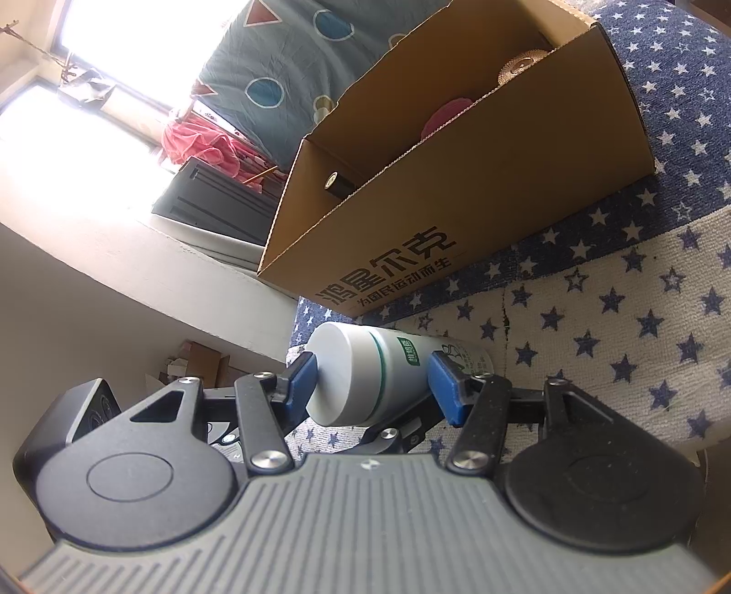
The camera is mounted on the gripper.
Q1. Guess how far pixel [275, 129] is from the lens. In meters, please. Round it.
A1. About 1.89 m.

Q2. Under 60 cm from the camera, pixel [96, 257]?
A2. nope

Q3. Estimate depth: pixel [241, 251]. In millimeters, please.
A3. I'd estimate 1301 mm.

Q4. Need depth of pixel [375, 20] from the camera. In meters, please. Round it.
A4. It's about 1.37 m away.

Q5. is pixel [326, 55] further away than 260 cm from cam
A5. nope

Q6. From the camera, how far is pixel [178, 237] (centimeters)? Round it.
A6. Around 117 cm.

